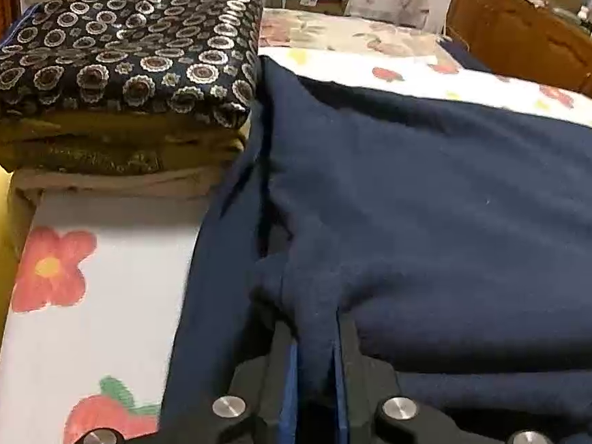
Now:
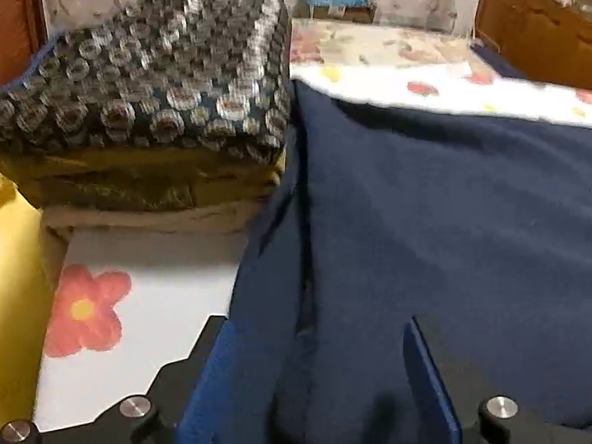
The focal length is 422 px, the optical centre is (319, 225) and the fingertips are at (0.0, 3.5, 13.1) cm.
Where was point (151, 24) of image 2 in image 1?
out of view
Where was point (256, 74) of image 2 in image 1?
[226, 45]
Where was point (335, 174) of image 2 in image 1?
[297, 146]
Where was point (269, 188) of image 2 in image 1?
[233, 154]
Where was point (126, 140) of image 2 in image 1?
[99, 102]
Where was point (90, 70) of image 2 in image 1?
[66, 38]
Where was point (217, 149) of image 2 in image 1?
[185, 113]
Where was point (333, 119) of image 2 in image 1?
[298, 95]
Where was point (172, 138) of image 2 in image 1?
[142, 101]
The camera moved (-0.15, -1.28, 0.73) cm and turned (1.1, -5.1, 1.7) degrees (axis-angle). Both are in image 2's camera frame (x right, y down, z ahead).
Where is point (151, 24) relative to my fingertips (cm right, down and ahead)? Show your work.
Match in image 1: out of view, so can't triangulate
Depth by eye ≈ 27.3 cm
Right of the camera ≈ -12.6 cm
Down from the camera ≈ -15.1 cm
From the fingertips = (right, down, depth) − fingertips = (-12.6, -15.1, 27.3) − (0.0, 3.5, 13.1) = (-12.6, -18.6, 14.2) cm
Between the fingers? no
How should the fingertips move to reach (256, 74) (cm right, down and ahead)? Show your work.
Match in image 1: (226, 45)
Lens distortion: too large to triangulate
Depth by eye ≈ 20.7 cm
Right of the camera ≈ -3.2 cm
Down from the camera ≈ -7.8 cm
From the fingertips = (right, down, depth) − fingertips = (-3.2, -7.8, 20.7) − (0.0, 3.5, 13.1) = (-3.2, -11.3, 7.6) cm
Between the fingers? no
